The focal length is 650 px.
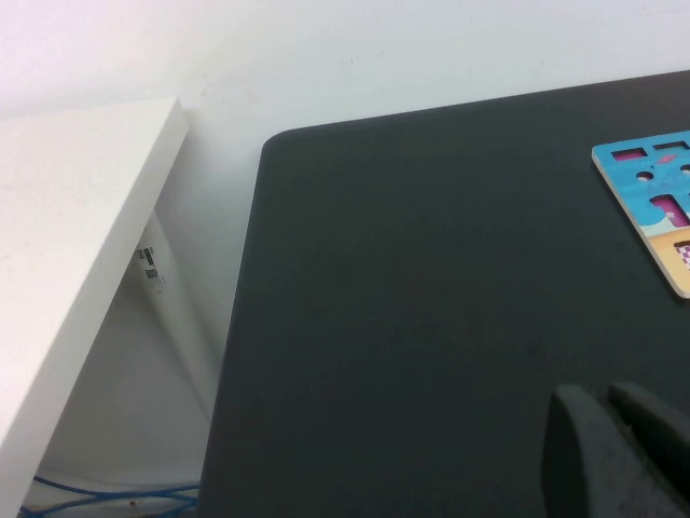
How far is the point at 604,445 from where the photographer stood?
3.52 inches

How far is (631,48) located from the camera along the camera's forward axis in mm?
624

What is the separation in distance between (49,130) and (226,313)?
29.8 centimetres

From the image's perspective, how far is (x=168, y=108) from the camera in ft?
2.108

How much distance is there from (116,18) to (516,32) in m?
0.369

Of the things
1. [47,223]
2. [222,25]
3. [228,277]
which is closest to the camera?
[47,223]

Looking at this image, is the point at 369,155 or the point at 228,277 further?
the point at 228,277

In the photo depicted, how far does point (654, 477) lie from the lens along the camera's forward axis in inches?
3.24

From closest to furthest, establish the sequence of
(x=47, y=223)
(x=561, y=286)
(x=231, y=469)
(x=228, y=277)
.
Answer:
(x=231, y=469)
(x=561, y=286)
(x=47, y=223)
(x=228, y=277)

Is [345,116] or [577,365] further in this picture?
[345,116]

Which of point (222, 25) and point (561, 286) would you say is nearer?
point (561, 286)

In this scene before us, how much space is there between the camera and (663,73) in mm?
634

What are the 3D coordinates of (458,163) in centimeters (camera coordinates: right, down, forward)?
(9.5, -8.7, 56.0)

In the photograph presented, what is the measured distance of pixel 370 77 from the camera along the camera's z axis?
0.637 meters

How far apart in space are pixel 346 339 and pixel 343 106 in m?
0.316

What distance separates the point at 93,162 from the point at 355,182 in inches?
9.10

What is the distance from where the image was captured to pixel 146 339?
77.8 centimetres

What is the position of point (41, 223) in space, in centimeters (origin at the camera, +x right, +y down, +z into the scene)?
(-23.8, -3.2, 51.4)

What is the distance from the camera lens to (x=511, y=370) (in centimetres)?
37.9

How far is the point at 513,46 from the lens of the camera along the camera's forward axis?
2.039 ft

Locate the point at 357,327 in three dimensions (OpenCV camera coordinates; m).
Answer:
(0.006, 0.040, 0.423)

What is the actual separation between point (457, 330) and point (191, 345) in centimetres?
42.9

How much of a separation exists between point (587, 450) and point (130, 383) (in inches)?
31.79
